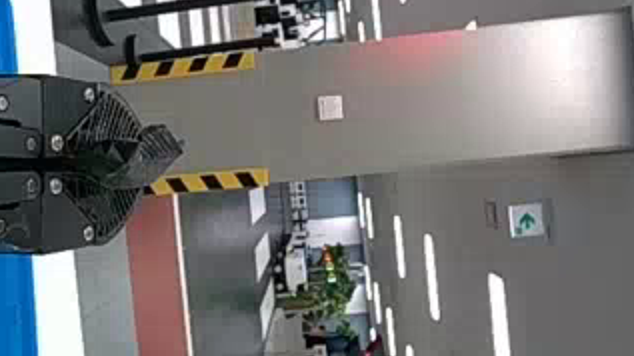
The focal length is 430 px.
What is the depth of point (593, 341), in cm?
270.5
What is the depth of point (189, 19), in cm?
406.7
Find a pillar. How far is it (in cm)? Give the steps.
Location: (455, 97)
Endpoints: (373, 42), (384, 171)
Size in pixels = sqrt((384 - 373)^2 + (171 - 42)^2) = 129 px
Real size ≈ 67.7 cm
Depth = focal length * real size / size in pixels = 430 * 67.7 / 129 = 225.7 cm
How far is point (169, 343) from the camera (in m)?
2.94
